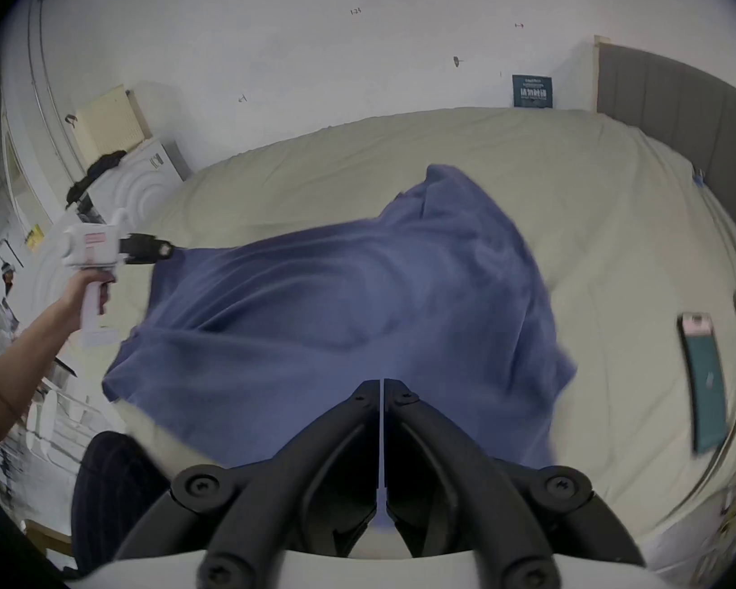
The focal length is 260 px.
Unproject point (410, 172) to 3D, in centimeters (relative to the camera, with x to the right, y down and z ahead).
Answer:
(8.0, -23.0, 44.1)

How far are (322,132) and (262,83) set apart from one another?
44.6 cm

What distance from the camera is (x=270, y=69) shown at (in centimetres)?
77.2

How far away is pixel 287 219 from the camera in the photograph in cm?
43.9

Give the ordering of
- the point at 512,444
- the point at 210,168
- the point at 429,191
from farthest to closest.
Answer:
the point at 210,168
the point at 429,191
the point at 512,444

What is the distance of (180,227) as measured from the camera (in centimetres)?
60.6

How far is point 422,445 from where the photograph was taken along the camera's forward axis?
0.068m

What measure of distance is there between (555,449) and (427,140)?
0.635m

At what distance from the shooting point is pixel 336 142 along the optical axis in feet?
2.290

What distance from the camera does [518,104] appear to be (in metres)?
0.710

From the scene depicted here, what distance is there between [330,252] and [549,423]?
0.309 meters

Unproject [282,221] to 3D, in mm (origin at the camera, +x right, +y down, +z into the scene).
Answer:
(-158, -131, 440)

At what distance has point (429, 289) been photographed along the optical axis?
260 millimetres

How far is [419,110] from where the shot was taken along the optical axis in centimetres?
84.9

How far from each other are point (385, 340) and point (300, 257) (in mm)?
178

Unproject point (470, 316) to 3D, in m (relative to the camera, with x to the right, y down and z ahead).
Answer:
(0.098, 0.022, 0.233)

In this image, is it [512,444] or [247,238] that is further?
[247,238]

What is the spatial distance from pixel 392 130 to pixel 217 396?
756 millimetres

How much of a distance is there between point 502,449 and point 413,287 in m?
0.178

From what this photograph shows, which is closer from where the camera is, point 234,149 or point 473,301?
point 473,301

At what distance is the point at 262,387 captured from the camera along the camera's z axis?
23.8 cm

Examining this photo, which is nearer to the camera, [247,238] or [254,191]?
[247,238]

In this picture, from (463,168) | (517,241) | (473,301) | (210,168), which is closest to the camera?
(473,301)
